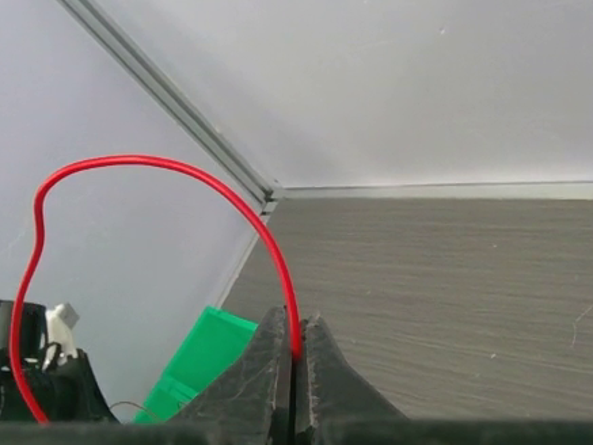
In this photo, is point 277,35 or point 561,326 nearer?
point 561,326

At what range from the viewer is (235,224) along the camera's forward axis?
1.074 metres

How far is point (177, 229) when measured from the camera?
987mm

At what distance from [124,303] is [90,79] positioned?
1.120 feet

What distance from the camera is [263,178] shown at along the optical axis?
1.073m

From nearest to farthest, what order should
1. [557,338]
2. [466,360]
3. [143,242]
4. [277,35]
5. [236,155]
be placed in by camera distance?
[557,338]
[466,360]
[277,35]
[143,242]
[236,155]

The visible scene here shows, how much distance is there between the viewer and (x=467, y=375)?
62.1cm

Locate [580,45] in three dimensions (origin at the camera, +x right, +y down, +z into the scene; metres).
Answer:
(0.269, -0.167, 0.558)

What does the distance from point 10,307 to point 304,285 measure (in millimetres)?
423

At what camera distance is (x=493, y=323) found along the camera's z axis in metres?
0.642

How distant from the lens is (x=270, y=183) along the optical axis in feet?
3.545

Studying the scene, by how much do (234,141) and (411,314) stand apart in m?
0.464

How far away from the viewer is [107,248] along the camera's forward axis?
0.902 meters

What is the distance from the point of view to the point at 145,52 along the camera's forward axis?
0.911 meters

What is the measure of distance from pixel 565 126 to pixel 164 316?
666 mm

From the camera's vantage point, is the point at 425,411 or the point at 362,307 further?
the point at 362,307

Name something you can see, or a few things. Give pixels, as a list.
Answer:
- looped red wire (148,162)

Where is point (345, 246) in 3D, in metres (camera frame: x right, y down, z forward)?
(0.073, 0.036, 0.865)
